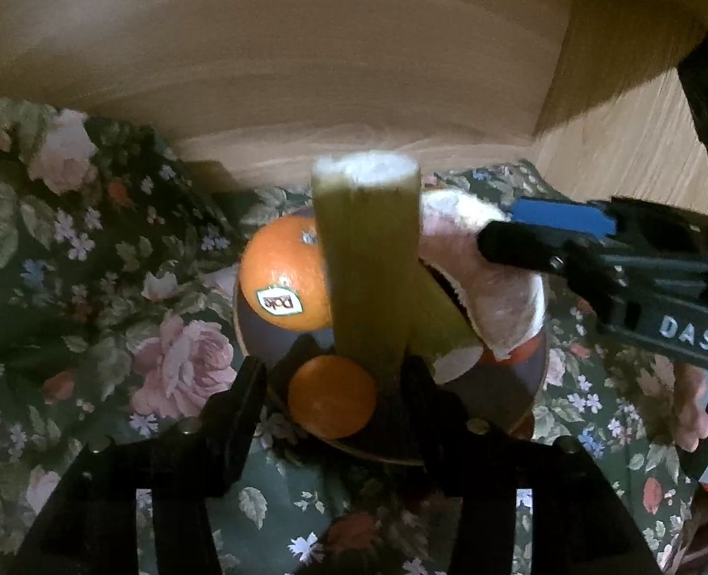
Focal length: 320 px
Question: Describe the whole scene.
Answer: A dark round plate holding orange fruits and some pale and yellowish-green objects sits on a dark green floral cloth in front of a wooden panel. Black gripper fingers reach in from the bottom of the picture, and another black device with a blue part reaches in from the right.

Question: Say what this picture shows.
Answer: The picture shows black grippers around a plate of fruit and other objects on a flowery cloth.

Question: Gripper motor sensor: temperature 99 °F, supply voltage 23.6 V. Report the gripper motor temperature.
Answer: The gripper motor temperature is 99 °F.

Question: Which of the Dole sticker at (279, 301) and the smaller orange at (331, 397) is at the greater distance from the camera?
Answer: For the Dole sticker at (279, 301) versus the smaller orange at (331, 397), the deeper object is the Dole sticker.

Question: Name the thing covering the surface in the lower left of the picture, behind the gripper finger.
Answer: It is a dark green cloth with a floral pattern.

